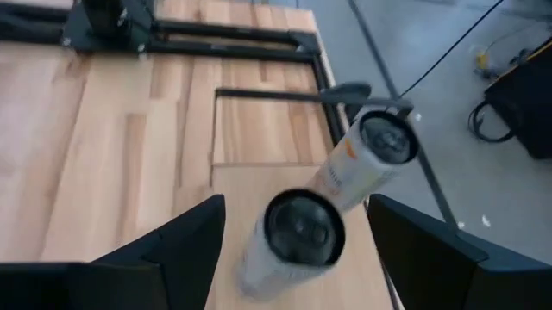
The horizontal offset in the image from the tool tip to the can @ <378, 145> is 7cm right.
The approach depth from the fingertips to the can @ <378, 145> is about 12cm.
